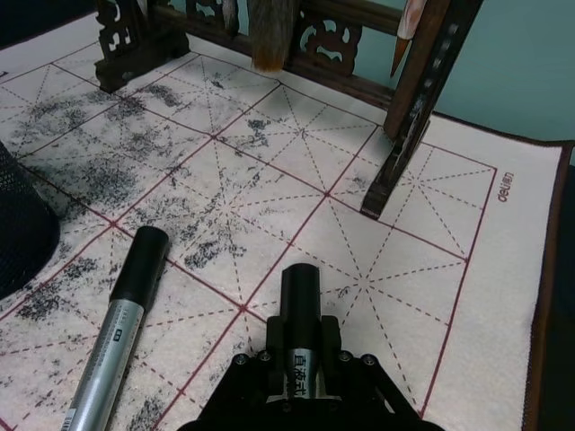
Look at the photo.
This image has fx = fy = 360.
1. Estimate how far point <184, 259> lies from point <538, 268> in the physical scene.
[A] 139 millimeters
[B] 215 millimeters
[B]
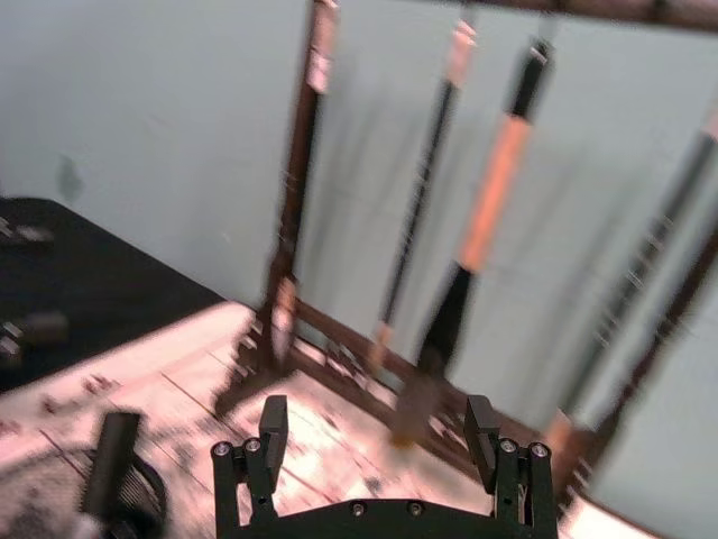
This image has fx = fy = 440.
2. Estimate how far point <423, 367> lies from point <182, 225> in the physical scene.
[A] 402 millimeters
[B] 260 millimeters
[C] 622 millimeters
[A]
